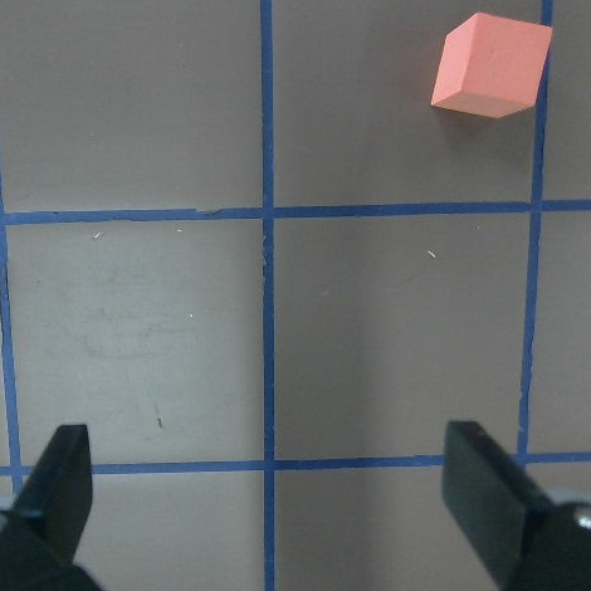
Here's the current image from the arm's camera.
planar end effector move to the block at (494, 54) (cm; use signs: + is left and down): [-18.9, -15.6]
forward reach from the fingertips to the block at (494, 54) (cm): 33.4
